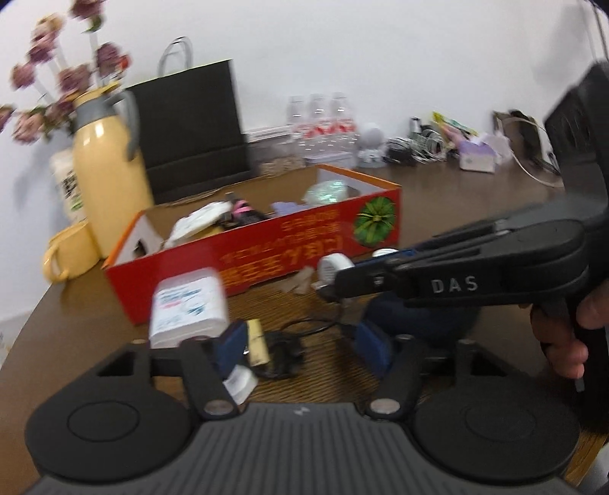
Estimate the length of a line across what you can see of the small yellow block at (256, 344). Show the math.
True size ≈ 3.2 cm
Edge pixels: (251, 319), (261, 365)
Size in the image = √((261 - 251)² + (365 - 319)²) = 47 px
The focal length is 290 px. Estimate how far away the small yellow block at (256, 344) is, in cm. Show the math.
Depth = focal length · true size / size in the image = 290 · 3.2 / 47 = 19.7 cm
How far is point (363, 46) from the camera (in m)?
0.671
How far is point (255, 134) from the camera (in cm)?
54.4
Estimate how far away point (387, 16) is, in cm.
64.2
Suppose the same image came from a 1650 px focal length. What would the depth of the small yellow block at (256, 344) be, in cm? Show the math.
Depth = focal length · true size / size in the image = 1650 · 3.2 / 47 = 112.3 cm
